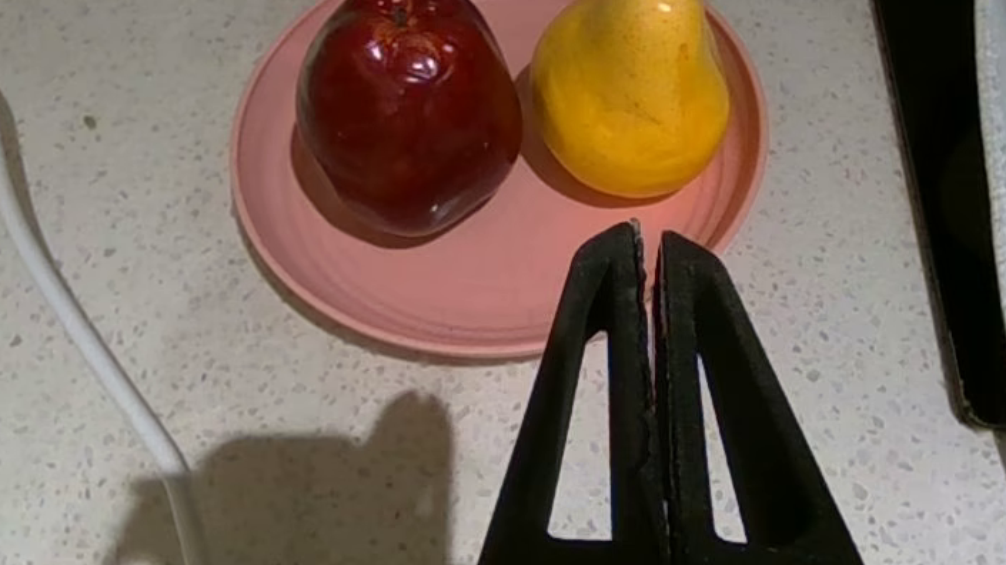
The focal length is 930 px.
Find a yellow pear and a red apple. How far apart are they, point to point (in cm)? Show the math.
Yellow pear: at (629, 86), depth ≈ 31.2 cm
Red apple: at (407, 96), depth ≈ 27.9 cm
Offset across the image ≈ 7.1 cm
Depth offset = 31.2 - 27.9 = 3.3 cm
Total distance = sqrt(offset across the image^2 + depth offset^2) = sqrt(7.1^2 + 3.3^2) = 7.8 cm
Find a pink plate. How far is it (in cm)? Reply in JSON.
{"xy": [451, 296], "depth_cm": 32.9}
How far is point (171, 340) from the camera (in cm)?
32.7
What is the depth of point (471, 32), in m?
0.295
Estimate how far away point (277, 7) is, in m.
0.405
